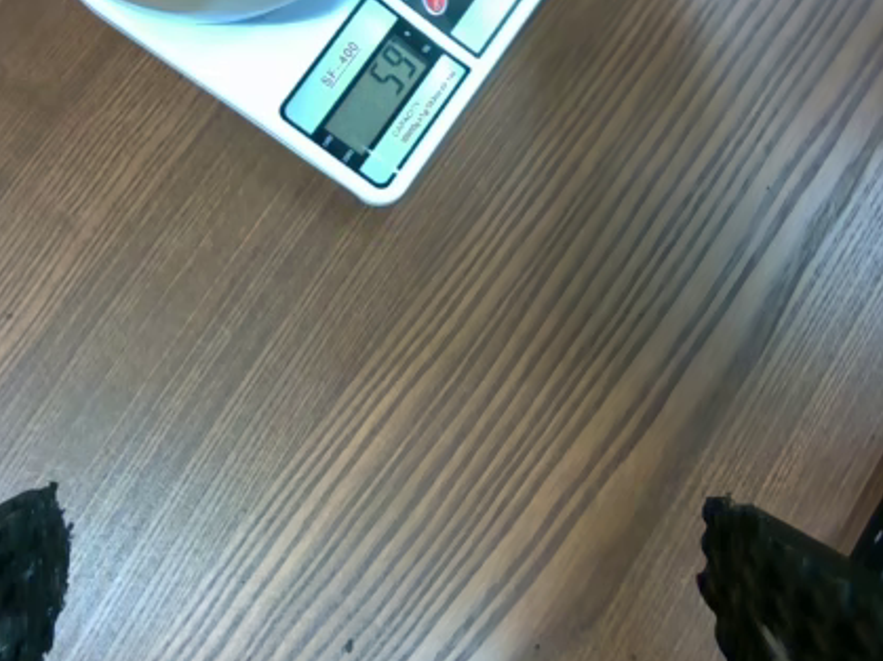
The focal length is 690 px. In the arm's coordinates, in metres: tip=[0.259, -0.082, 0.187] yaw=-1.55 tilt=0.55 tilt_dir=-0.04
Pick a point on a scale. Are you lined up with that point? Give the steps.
Scale: at (348, 70)
Where the gripper would land: (379, 413)
Gap right in the image ≈ -0.015 m
Gap up in the image ≈ 0.142 m
Image right, in the arm's axes = (cos(yaw), sin(yaw)) = (cos(-1.55), sin(-1.55)) = (0.021, -1.000)
Image up, in the arm's axes = (-sin(yaw), cos(yaw)) = (1.000, 0.021)
Move = gap right × image right + gap up × image up = -0.015 × (0.021, -1.000) + 0.142 × (1.000, 0.021) = (0.142, 0.018) m
New position = tip + move = (0.259, -0.082) + (0.142, 0.018) = (0.401, -0.064) m
Length of the move = √(0.142² + 0.018²) = 0.143 m
Lined up (within 0.02 m)? 0.143 ≥ 0.02, so no
